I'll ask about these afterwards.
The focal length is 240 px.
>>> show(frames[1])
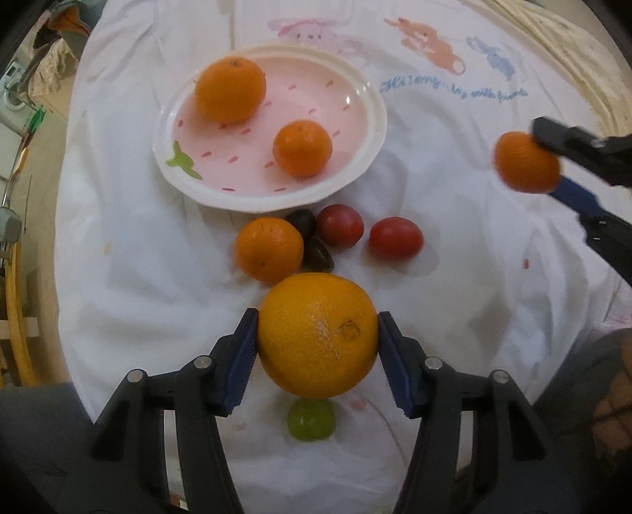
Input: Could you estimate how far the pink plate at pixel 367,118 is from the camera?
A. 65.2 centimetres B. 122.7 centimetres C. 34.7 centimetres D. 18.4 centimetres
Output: D.
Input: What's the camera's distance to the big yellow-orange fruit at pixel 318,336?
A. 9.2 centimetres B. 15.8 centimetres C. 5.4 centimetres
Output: A.
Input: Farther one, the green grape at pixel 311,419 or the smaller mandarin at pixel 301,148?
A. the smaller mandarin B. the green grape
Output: A.
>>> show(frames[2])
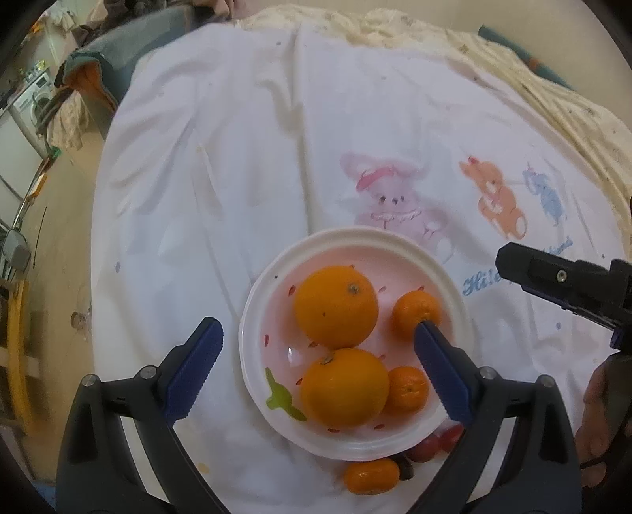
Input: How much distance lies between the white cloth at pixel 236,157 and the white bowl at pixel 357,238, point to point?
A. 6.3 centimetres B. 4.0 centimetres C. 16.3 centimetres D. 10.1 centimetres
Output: C.
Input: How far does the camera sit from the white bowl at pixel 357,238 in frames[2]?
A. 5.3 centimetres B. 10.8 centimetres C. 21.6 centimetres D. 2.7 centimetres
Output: C.
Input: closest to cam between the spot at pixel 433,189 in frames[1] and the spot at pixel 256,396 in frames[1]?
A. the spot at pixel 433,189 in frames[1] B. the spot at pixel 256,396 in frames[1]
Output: B.
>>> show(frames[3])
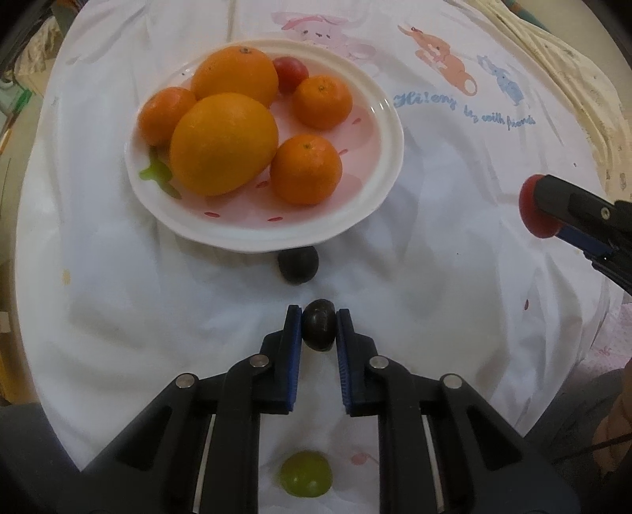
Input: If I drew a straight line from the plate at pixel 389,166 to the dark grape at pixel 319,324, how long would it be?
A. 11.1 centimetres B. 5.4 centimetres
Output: A.
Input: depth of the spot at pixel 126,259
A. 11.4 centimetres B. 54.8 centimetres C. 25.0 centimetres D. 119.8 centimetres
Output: A.
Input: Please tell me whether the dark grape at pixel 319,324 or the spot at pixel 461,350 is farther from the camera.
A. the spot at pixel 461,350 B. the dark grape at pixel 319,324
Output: A.
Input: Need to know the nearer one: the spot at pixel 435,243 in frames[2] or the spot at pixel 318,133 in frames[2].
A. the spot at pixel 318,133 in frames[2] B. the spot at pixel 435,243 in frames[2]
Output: B.
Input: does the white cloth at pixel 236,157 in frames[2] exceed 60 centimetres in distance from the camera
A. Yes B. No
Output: B.
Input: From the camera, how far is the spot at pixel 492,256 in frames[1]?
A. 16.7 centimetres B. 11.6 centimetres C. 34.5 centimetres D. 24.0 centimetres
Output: A.
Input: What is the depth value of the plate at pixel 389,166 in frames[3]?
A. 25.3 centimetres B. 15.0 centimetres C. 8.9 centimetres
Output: B.
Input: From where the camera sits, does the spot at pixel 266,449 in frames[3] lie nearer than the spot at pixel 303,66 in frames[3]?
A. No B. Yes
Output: B.
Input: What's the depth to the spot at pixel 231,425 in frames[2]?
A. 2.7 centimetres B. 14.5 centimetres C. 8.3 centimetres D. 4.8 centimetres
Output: B.
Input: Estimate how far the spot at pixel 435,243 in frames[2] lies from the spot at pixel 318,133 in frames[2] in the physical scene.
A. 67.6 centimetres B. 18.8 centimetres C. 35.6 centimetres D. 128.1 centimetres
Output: B.
